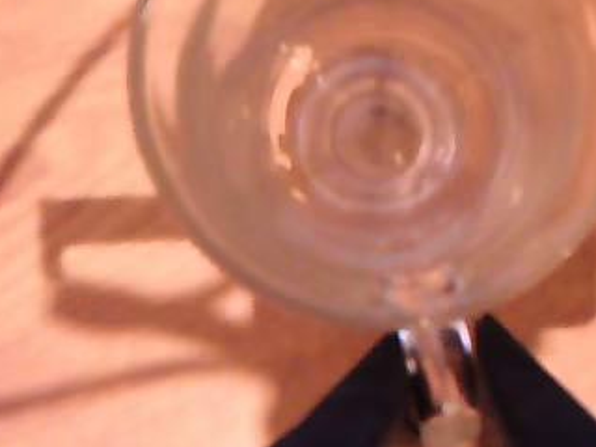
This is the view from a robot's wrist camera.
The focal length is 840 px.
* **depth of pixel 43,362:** 8.9 inches
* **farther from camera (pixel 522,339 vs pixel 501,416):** Pixel 522,339
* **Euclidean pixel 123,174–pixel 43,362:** 2.0 inches
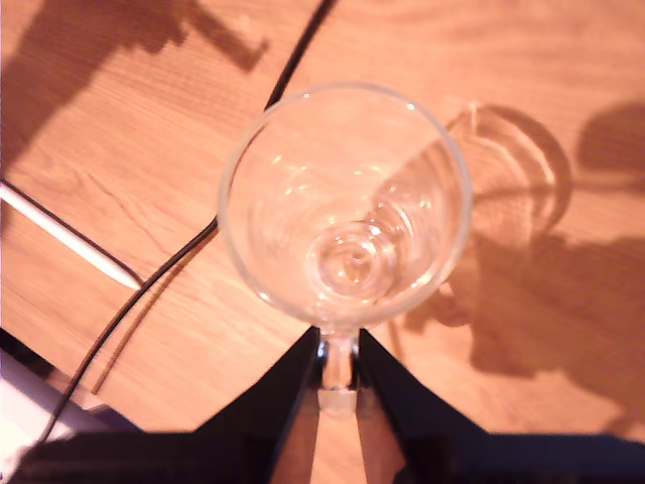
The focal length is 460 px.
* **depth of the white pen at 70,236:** 11.0 inches
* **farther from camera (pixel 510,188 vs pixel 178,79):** Pixel 178,79
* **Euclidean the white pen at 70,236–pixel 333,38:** 7.6 inches
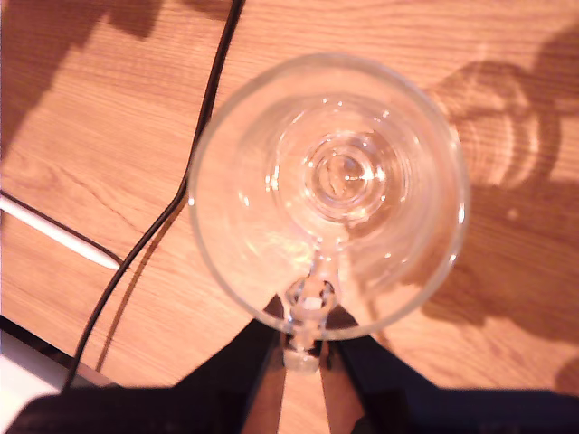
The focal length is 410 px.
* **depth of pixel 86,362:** 10.8 inches
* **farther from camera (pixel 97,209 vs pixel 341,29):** Pixel 97,209
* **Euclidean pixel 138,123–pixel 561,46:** 8.5 inches
